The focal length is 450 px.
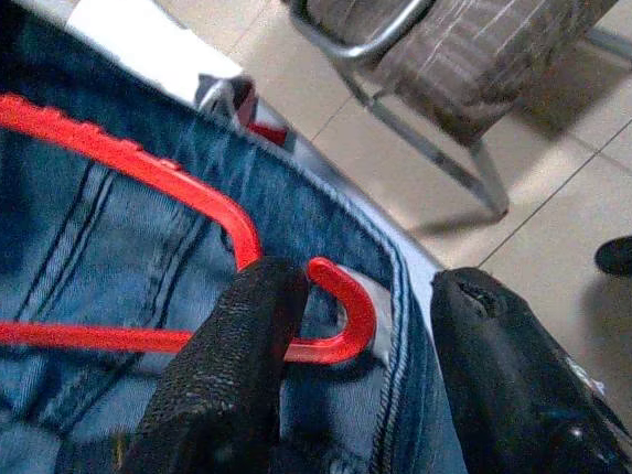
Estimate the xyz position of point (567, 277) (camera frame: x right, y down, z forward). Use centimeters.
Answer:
(43.5, 7.0, 76.0)

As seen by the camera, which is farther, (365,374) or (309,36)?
(309,36)

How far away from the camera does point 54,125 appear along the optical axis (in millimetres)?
123

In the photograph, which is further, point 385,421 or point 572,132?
point 572,132

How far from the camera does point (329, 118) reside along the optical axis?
111.5 cm

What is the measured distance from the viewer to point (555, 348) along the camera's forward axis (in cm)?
6.9

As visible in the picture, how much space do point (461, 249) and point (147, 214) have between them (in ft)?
2.60

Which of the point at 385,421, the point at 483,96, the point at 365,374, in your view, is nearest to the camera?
the point at 385,421

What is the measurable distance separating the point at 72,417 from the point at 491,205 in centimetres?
81.2

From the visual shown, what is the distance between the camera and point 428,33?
59.3 cm

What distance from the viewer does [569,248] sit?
775 millimetres

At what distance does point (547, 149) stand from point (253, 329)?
0.92 m

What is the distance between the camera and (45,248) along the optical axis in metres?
0.16

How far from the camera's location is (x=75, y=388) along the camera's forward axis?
0.16m

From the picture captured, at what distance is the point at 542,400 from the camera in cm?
6.0

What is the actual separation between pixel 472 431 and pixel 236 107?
0.21 m

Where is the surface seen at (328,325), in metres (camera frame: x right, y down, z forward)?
(0.003, 0.023, 0.116)

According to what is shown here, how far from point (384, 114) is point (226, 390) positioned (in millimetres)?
1022

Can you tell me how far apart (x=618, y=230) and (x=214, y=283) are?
82.5 cm

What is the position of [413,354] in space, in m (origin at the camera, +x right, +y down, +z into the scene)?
(0.021, 0.025, 0.094)

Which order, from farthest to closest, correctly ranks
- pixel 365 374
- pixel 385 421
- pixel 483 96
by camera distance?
pixel 483 96 → pixel 365 374 → pixel 385 421

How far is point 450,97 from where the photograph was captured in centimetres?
58.1

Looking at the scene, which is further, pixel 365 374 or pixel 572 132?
pixel 572 132
